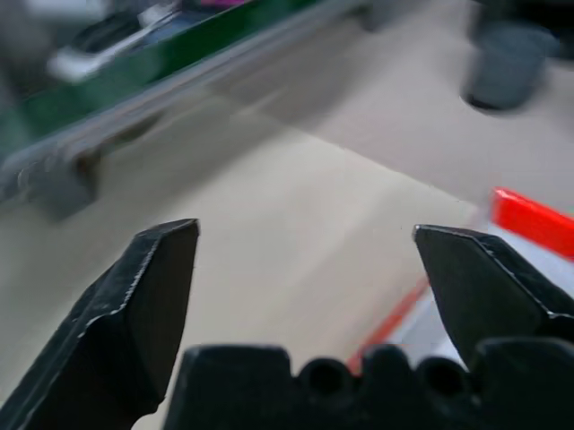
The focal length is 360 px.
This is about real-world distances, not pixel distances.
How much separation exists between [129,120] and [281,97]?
0.191 meters

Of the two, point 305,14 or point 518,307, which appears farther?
point 305,14

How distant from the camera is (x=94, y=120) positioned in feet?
0.911

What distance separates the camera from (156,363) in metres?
0.068

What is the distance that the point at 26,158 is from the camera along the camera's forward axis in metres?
0.262

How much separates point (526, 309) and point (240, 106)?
0.402 meters

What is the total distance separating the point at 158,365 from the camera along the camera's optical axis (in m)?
0.068

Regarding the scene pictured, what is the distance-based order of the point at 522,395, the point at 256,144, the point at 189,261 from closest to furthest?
1. the point at 522,395
2. the point at 189,261
3. the point at 256,144

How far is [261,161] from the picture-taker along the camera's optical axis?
0.351 m

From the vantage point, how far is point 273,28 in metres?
0.337

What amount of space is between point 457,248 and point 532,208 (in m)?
0.125

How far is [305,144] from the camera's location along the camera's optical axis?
359mm

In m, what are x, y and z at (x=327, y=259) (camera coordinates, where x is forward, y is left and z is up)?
(0.260, -0.033, -0.033)

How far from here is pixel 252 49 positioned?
0.332 metres

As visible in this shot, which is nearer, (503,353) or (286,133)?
(503,353)

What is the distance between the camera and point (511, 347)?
0.054 meters

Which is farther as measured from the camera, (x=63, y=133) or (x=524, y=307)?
(x=63, y=133)

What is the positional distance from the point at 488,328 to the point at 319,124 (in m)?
0.330

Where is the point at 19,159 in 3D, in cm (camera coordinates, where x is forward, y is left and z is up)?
(26.0, 19.6, 4.1)

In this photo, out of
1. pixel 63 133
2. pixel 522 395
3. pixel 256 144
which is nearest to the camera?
pixel 522 395

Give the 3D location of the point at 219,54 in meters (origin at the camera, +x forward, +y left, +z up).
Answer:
(0.317, 0.057, 0.145)

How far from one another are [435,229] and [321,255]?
6.69 inches

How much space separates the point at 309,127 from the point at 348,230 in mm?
149
